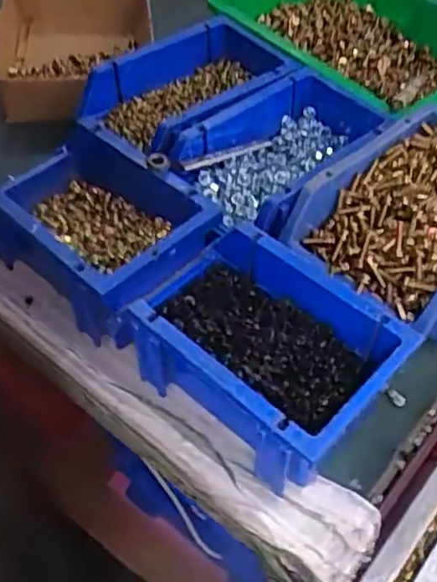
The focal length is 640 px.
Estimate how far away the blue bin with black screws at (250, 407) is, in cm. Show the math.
Endpoints: (135, 300), (328, 451)
Real size ≈ 14.8 cm
Size in the image = √((328 − 135)² + (451 − 300)²) = 245 px
Depth = focal length × real size / size in the image = 640 × 14.8 / 245 = 38.7 cm
